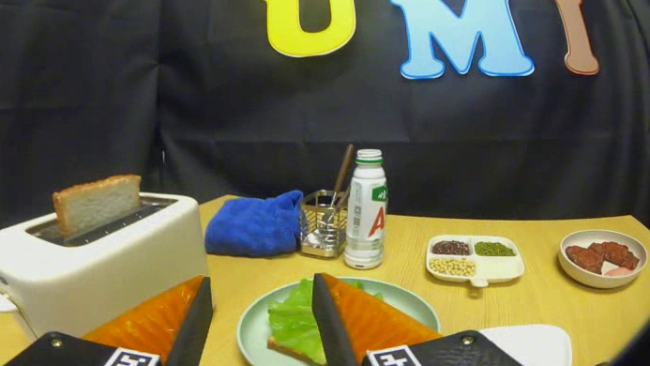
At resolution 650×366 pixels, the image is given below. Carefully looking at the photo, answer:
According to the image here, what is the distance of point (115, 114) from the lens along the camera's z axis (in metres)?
0.816

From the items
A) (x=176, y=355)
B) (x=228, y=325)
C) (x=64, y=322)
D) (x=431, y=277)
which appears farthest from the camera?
(x=431, y=277)

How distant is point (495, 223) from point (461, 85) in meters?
0.377

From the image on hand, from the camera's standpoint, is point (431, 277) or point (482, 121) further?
point (482, 121)

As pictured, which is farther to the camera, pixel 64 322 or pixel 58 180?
pixel 58 180

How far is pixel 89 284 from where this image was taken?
0.479ft

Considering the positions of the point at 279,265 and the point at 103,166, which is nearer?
the point at 279,265

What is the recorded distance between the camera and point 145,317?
9.2 centimetres

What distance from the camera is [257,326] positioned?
29.0cm

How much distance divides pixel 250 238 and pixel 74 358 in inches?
17.81

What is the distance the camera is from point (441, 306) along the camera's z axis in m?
0.343

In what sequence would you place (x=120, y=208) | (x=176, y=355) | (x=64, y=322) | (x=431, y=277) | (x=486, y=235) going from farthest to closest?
(x=486, y=235), (x=431, y=277), (x=120, y=208), (x=64, y=322), (x=176, y=355)

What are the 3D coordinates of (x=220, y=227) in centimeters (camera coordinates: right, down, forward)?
(-17.5, 9.0, 49.9)

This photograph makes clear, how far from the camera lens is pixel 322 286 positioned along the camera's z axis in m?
0.141

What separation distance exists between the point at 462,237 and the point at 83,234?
0.564 meters

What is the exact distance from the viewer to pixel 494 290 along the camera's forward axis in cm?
35.4

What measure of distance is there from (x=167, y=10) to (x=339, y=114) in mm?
816

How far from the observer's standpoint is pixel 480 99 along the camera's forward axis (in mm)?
664

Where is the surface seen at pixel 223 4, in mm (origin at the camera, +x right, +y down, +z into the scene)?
(-314, -689, 824)

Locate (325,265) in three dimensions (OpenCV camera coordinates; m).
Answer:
(0.004, 0.154, 0.487)

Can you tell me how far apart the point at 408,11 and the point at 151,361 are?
87.6 centimetres

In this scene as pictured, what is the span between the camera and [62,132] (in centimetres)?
63.9

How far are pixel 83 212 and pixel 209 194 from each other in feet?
2.703
